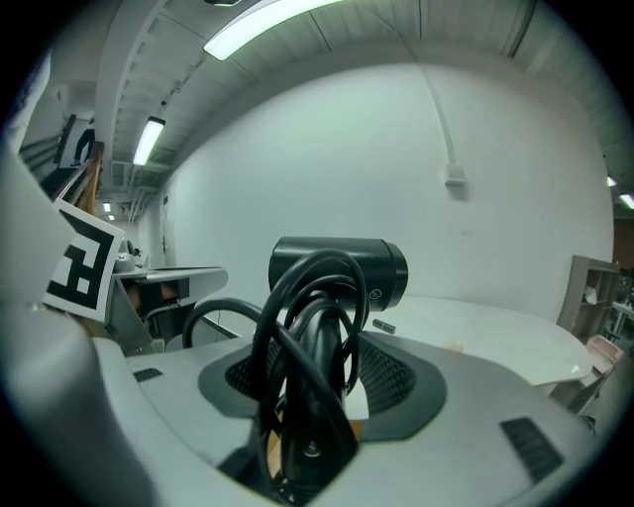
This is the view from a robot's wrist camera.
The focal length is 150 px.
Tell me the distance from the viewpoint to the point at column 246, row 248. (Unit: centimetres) About 103.8 centimetres.
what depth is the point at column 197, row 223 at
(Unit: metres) I'd estimate 1.322 metres.
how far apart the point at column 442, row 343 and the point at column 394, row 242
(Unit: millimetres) Just about 457 millimetres.
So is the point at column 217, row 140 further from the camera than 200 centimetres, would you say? No
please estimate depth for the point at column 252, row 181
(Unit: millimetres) That's 955 millimetres.
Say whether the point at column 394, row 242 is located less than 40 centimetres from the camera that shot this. No
